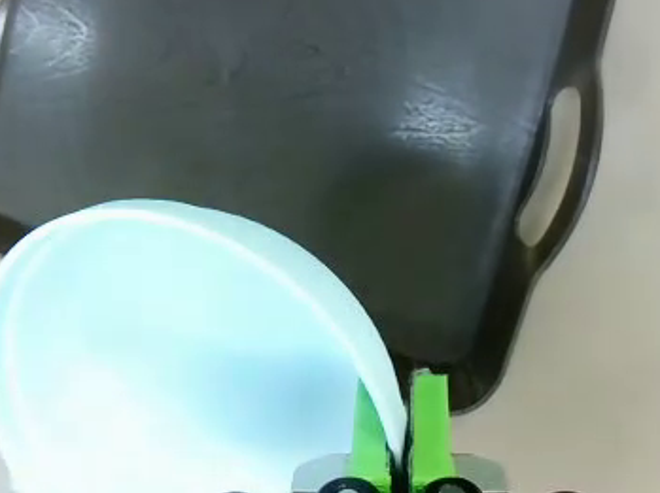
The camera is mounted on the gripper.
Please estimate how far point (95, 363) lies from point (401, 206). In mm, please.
229

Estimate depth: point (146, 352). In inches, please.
6.9

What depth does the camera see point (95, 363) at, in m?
0.179

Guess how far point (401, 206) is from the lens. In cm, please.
37.6

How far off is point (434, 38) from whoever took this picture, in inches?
13.8

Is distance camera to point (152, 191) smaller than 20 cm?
Nope

